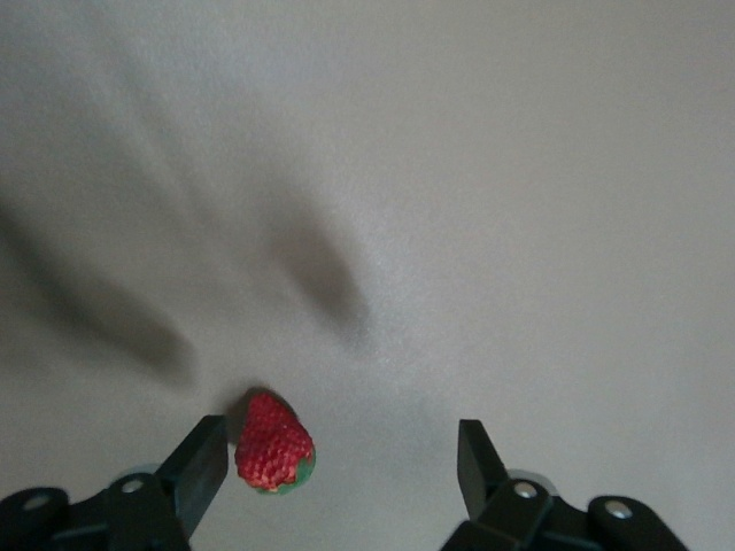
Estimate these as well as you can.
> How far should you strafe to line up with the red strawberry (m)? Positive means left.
+0.023
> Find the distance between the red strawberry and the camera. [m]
0.154
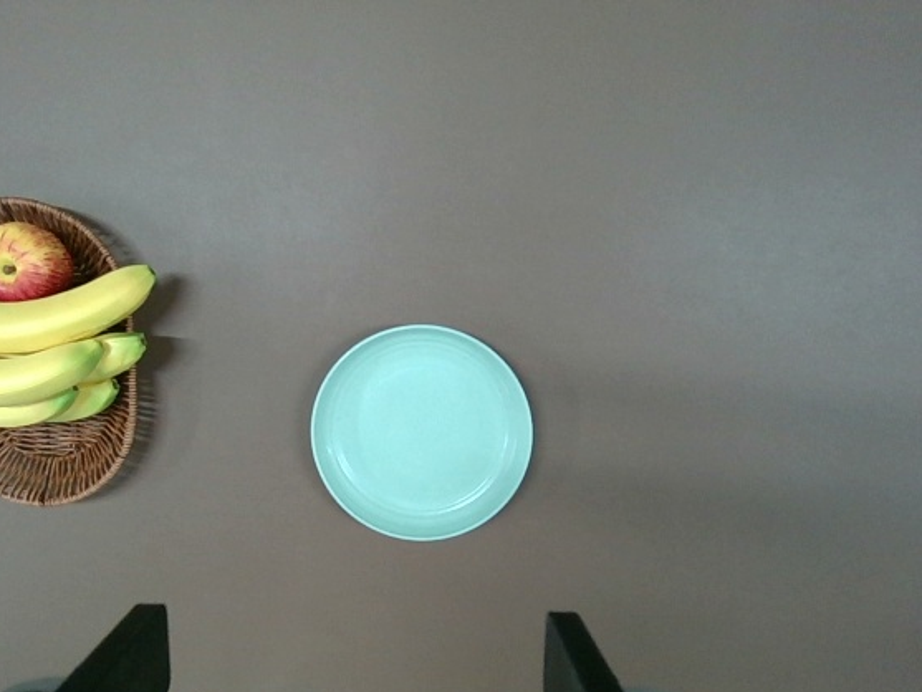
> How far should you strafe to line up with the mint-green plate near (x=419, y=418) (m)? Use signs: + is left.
-0.030
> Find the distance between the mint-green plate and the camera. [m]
0.595
